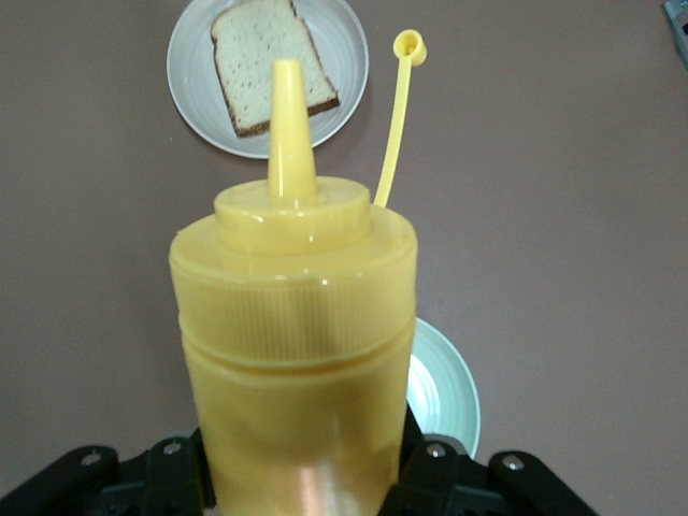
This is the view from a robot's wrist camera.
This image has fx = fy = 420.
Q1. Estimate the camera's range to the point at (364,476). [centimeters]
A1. I'd estimate 10.5 centimeters.

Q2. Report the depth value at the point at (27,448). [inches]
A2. Approximately 15.3 inches.

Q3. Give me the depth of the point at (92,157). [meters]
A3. That's 0.422 meters.

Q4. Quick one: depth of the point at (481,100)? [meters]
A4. Roughly 0.437 meters from the viewpoint.

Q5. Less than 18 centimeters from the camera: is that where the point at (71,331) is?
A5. No

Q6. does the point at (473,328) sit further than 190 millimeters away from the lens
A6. Yes

